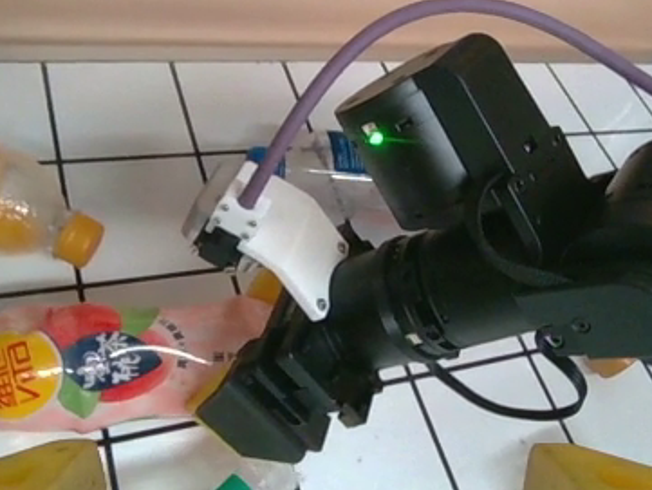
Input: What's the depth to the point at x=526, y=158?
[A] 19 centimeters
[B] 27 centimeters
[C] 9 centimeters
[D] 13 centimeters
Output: [B] 27 centimeters
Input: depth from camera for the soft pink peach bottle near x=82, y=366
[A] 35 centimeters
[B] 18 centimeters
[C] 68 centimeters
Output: [A] 35 centimeters
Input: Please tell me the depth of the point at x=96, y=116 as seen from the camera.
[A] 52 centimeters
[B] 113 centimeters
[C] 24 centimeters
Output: [A] 52 centimeters
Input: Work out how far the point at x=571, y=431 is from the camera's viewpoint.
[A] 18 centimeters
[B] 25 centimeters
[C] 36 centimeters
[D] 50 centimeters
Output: [D] 50 centimeters
